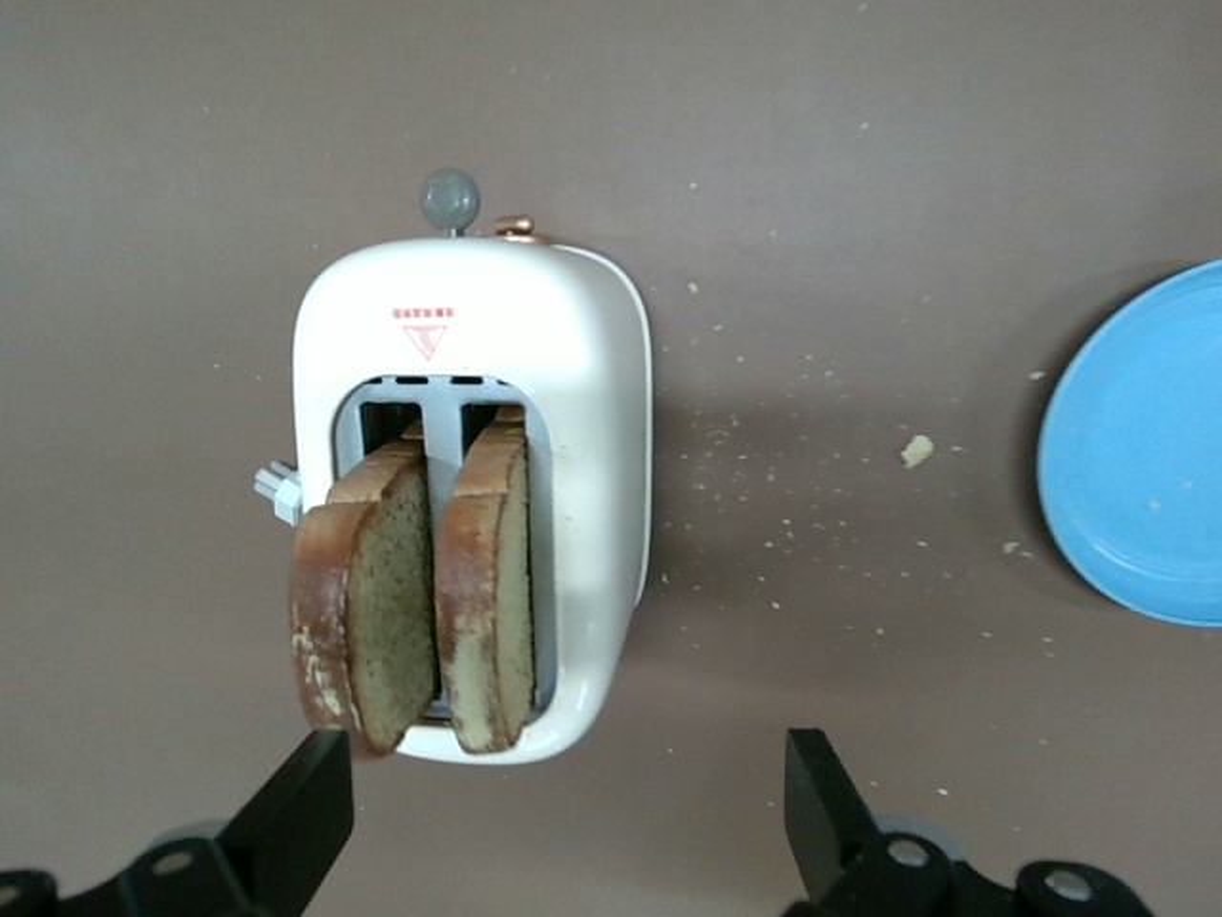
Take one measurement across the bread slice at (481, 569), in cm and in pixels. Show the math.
Real size ≈ 11.1 cm
Edges: (477, 437), (488, 752)
Size in pixels = √((488 - 477)² + (752 - 437)²) = 315 px
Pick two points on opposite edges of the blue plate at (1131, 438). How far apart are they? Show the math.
Real size ≈ 16.7 cm
Edges: (1129, 304), (1129, 606)
Size in pixels = 606 - 304 = 302 px
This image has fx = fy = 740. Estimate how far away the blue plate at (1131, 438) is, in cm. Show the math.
Depth = focal length · real size / size in pixels = 740 · 16.7 / 302 = 40.9 cm
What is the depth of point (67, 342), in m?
0.474
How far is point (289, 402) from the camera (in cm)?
46.3
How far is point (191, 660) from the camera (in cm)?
51.9
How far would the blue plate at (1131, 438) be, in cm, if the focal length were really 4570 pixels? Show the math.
Depth = focal length · real size / size in pixels = 4570 · 16.7 / 302 = 252.7 cm
